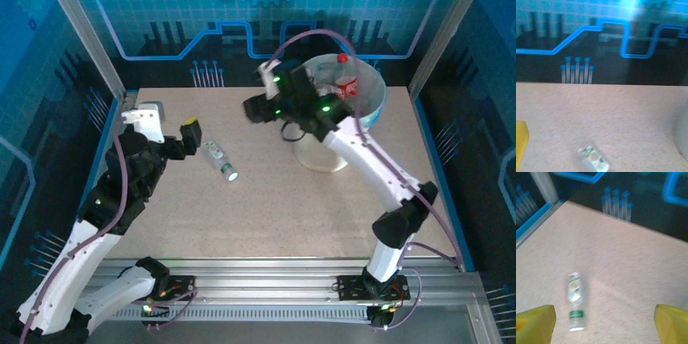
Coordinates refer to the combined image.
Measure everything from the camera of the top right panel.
- the bottle near <593, 161> horizontal side vs hand: Left
- tool tip to the bottle near <593, 161> along axis: 19 cm
